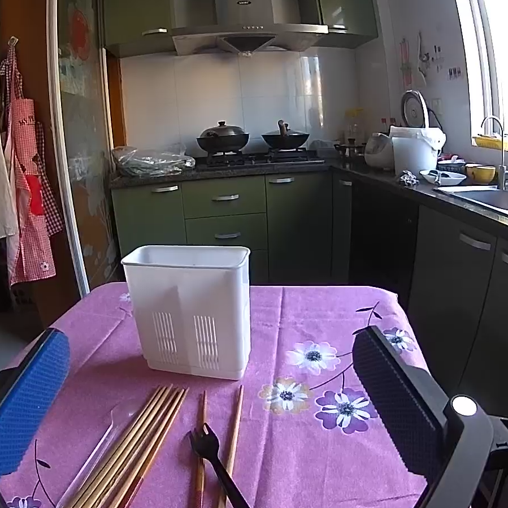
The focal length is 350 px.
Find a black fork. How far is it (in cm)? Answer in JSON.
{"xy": [227, 480], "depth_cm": 25.4}
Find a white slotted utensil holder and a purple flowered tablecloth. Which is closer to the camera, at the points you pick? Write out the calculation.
White slotted utensil holder: at (190, 311), depth: about 38.7 cm
Purple flowered tablecloth: at (323, 457), depth: about 27.4 cm
Comparison: 27.4 < 38.7
Answer: purple flowered tablecloth
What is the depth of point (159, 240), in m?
2.017
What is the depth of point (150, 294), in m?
0.397
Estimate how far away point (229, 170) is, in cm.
188.5
